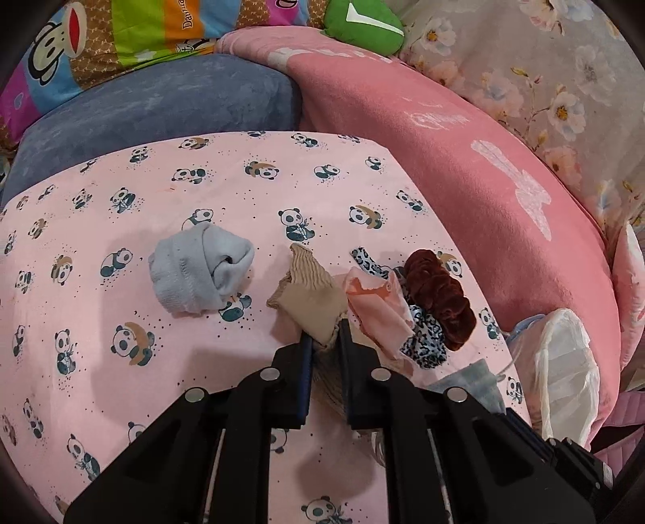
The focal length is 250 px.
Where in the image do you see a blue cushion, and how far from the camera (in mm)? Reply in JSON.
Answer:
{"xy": [161, 105], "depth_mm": 299}

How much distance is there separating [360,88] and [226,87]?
0.874 ft

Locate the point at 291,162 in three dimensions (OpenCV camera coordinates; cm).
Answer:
(-4.0, -11.0, 25.2)

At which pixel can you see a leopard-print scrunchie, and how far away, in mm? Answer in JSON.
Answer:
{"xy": [425, 335], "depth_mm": 149}

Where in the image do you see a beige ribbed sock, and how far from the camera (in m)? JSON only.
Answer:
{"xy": [308, 294], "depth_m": 0.125}

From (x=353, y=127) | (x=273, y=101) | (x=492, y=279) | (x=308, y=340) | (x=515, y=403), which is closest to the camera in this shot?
(x=308, y=340)

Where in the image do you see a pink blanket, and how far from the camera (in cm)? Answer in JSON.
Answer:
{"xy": [464, 181], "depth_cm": 31.3}

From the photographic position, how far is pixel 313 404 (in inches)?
5.43

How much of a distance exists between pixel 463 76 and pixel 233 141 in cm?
95.4

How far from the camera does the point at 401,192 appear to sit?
0.278 meters

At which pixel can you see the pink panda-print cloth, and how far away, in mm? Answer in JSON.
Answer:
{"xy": [161, 363], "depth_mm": 123}

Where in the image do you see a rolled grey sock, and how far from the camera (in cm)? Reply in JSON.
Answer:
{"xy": [202, 270], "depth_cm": 12.5}

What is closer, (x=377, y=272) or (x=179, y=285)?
(x=179, y=285)

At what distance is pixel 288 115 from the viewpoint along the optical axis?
0.512m

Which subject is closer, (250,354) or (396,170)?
(250,354)

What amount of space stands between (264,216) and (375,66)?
0.600m

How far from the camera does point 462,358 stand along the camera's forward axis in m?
0.182

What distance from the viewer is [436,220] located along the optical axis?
0.270 metres

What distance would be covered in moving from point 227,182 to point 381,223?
154 mm

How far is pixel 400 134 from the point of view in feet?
1.142

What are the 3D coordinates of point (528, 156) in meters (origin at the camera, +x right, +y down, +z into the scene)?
(0.633, -0.341, 0.535)

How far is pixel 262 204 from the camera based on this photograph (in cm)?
21.0

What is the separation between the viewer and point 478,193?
30.5 centimetres
